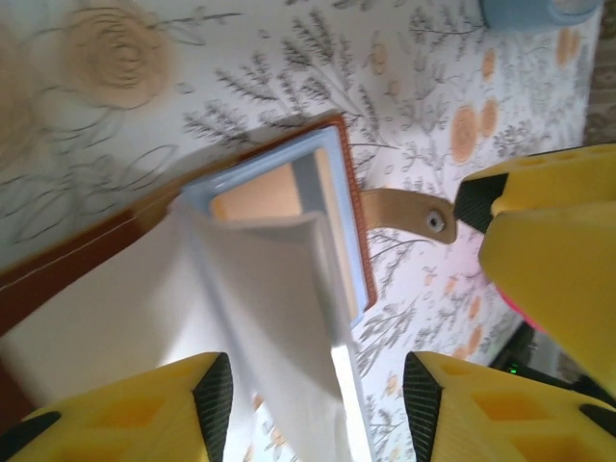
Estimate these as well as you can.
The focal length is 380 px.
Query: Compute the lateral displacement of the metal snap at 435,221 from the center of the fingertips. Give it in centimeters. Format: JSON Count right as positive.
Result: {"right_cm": 5.3}
